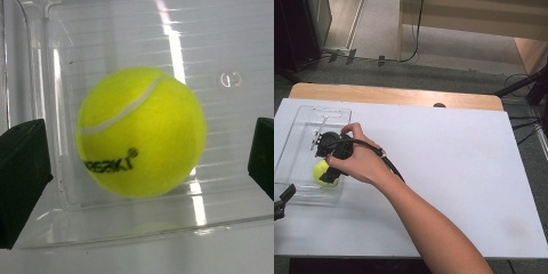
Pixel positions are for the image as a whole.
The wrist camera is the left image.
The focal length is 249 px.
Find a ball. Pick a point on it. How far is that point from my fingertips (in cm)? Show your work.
Where the fingertips would meet: pixel (151, 151), depth: about 11.2 cm
Ball: pixel (142, 132), depth: about 9.2 cm
Forward = object depth - fingertip depth = 9.2 - 11.2 = -2.0 cm
Right of the fingertips: about -0.5 cm
Down from the fingertips: about -0.8 cm
Total distance = sqrt(forward^2 + right^2 + down^2) = sqrt((-2.0)^2 + (-0.5)^2 + (-0.8)^2) = 2.2 cm
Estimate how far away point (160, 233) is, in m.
0.17
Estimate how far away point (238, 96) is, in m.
0.18
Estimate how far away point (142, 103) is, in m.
0.09
